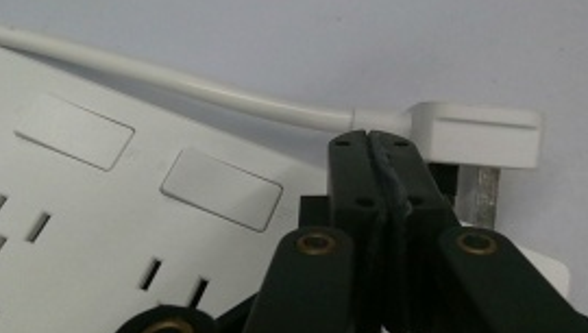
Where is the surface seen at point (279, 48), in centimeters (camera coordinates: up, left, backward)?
(4.3, 0.5, -17.3)

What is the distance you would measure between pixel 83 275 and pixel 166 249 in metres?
0.020

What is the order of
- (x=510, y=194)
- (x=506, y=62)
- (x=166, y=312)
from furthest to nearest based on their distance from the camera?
(x=506, y=62)
(x=510, y=194)
(x=166, y=312)

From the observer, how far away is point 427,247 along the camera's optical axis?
76 mm

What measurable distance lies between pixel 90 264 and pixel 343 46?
0.110m

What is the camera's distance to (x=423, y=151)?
0.407ft

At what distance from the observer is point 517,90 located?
0.165 m

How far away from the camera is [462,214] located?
0.137 m

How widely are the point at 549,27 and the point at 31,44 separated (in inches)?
7.40

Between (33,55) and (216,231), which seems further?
(33,55)

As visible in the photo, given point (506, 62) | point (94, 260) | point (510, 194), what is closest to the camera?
point (94, 260)

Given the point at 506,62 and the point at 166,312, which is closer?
the point at 166,312

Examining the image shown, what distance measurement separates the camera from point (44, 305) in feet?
0.378

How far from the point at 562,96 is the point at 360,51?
7.5 centimetres

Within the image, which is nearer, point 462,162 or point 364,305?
point 364,305

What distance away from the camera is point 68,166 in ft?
0.424

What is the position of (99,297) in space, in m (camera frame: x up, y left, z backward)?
(-0.031, 0.046, -0.116)

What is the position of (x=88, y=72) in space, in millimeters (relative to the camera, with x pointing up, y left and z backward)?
(32, 70, -169)

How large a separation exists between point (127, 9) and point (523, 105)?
5.88 inches

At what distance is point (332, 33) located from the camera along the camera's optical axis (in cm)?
17.6

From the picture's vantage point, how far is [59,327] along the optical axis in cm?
11.3

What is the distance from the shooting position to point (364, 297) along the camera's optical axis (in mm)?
78
